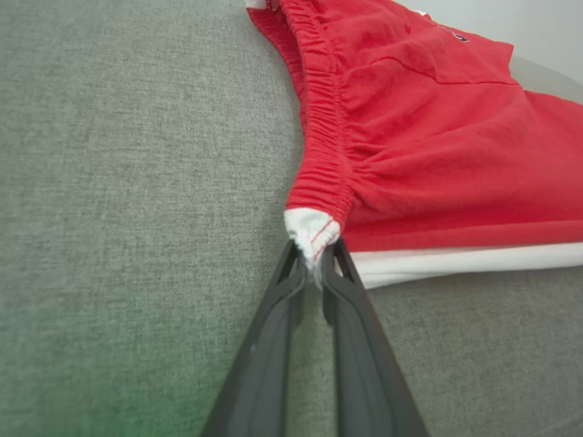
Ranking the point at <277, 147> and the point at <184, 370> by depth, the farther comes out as the point at <277, 147>.
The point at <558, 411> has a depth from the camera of 10.9 cm.
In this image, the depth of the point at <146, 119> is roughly 12.8 cm.
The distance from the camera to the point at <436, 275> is 12.8 cm.
